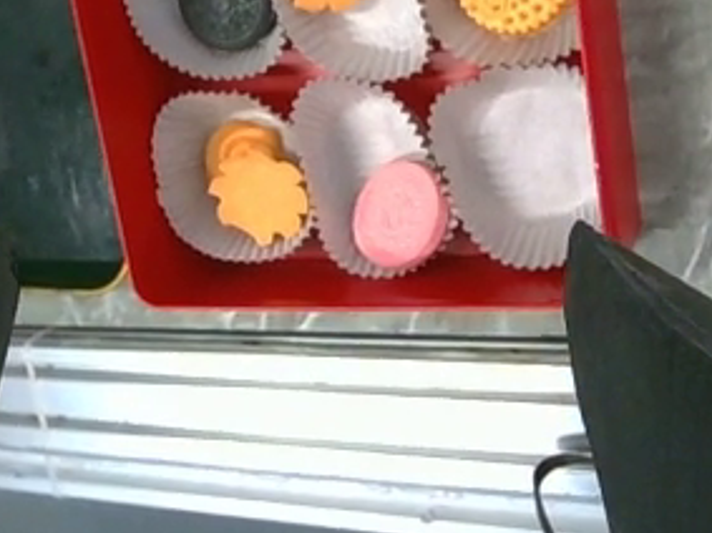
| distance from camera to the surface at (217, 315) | 48 centimetres |
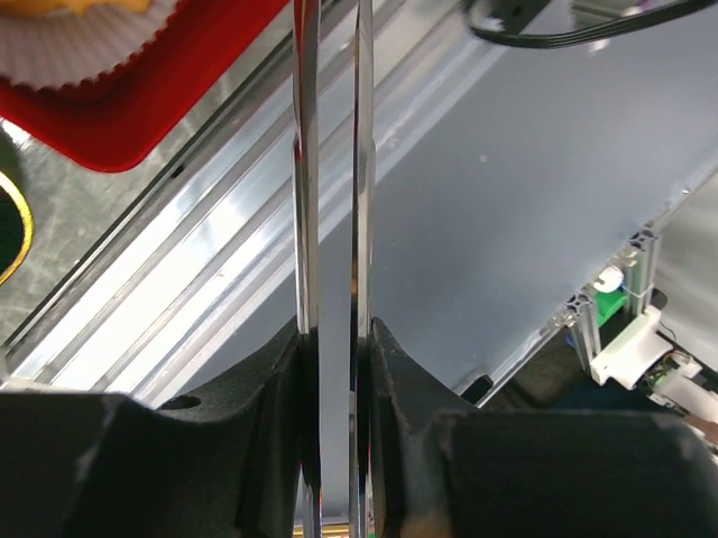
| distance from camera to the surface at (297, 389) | 12 centimetres |
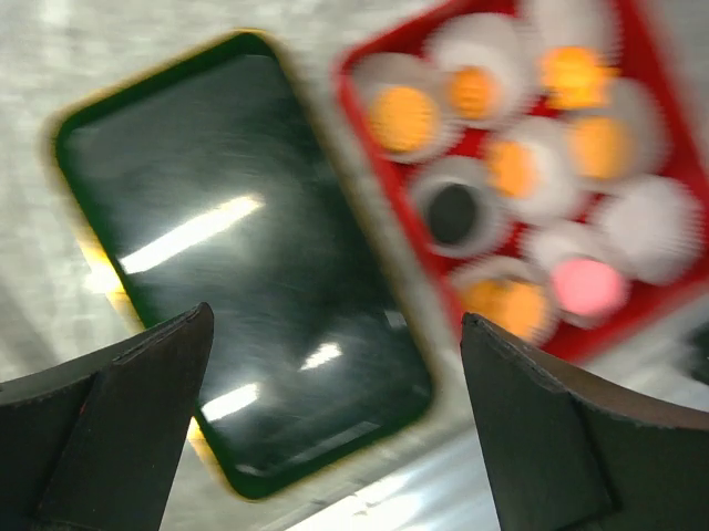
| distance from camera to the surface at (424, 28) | 29 centimetres |
